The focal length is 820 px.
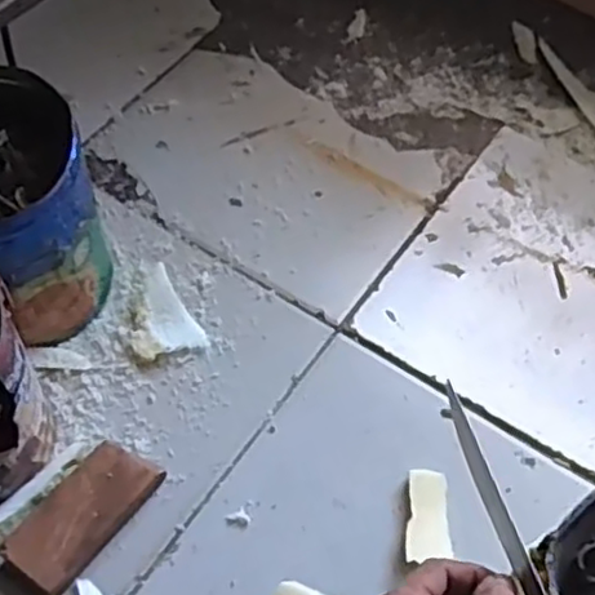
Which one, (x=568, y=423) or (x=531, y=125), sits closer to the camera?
(x=568, y=423)

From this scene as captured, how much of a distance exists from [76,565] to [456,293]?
1.223ft

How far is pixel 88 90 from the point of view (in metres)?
0.803

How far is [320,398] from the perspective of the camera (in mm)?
633

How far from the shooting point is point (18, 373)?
51.0 centimetres

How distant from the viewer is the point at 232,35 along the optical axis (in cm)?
85.7

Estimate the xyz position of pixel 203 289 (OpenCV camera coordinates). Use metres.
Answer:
(-0.078, -0.004, 0.682)

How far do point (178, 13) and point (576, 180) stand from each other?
16.87 inches

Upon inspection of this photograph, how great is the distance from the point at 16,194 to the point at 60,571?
0.867ft

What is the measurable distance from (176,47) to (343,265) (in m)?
0.305

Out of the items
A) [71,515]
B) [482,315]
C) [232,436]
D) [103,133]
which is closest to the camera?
[71,515]

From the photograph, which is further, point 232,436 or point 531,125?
point 531,125

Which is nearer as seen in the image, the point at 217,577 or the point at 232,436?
the point at 217,577

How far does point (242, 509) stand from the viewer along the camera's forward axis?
1.896 ft

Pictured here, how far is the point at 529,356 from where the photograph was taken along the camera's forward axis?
2.171 ft

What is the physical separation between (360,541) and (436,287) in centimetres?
23.5

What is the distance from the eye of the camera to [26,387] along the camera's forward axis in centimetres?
51.9

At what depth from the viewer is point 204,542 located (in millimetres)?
563

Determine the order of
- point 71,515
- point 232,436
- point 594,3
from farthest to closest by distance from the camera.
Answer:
point 594,3
point 232,436
point 71,515

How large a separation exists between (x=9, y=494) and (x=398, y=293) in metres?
0.344

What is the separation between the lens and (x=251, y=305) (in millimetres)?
677

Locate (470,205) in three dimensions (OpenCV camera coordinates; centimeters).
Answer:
(15.5, -7.9, 74.7)

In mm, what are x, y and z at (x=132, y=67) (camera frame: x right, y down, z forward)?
(-160, -219, 826)
